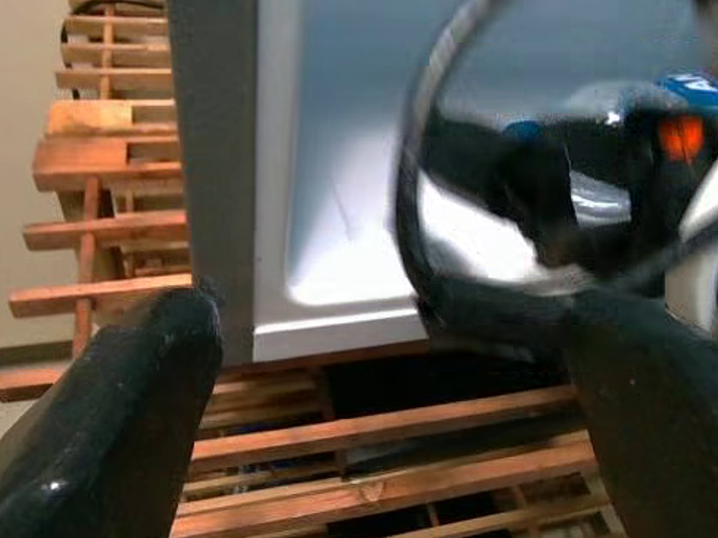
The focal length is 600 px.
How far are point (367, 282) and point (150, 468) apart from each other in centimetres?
18.4

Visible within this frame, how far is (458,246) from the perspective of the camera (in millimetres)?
267

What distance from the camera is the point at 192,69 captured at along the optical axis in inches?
5.91

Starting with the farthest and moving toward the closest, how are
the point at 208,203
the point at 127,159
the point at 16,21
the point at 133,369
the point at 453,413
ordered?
1. the point at 16,21
2. the point at 127,159
3. the point at 453,413
4. the point at 208,203
5. the point at 133,369

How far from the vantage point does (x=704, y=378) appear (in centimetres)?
6.9

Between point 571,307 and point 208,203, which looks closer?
point 571,307

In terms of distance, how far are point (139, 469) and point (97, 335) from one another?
1.9 centimetres

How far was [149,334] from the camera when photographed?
0.075 meters

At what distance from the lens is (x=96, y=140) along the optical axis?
1.095 feet

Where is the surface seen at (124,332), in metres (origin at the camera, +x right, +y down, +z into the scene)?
(-0.030, 0.008, 0.075)

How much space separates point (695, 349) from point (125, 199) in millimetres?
308

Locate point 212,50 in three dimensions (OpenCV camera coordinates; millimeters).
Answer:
(-37, -55, 147)

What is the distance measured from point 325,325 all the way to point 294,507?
0.070 metres

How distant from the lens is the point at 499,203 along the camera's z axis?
206 millimetres

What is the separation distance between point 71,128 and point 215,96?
0.225 meters

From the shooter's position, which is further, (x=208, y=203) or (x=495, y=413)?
(x=495, y=413)

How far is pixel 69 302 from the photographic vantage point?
26.4cm

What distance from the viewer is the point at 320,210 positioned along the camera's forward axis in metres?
0.273

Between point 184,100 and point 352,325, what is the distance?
0.404 feet

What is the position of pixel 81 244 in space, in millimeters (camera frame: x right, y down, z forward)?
(-136, -12, 290)

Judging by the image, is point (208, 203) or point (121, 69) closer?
point (208, 203)

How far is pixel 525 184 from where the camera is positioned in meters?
0.188

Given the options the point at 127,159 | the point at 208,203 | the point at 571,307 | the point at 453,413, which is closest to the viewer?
the point at 571,307
